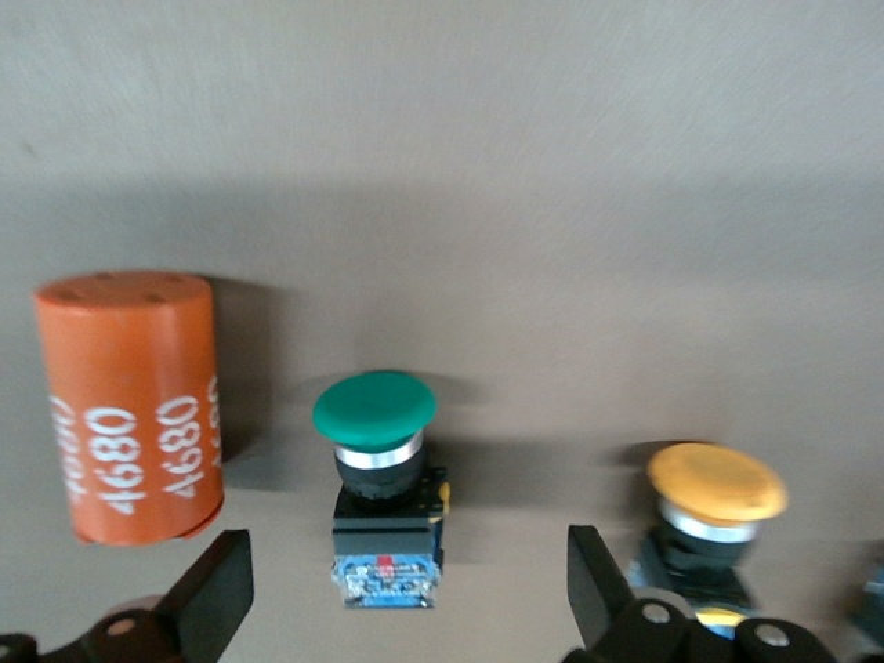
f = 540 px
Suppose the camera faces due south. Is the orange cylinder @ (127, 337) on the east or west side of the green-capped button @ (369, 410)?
east

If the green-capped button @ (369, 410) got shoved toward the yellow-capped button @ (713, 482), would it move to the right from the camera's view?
yes

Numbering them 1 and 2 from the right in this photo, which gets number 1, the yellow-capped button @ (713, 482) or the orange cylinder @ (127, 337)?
the yellow-capped button

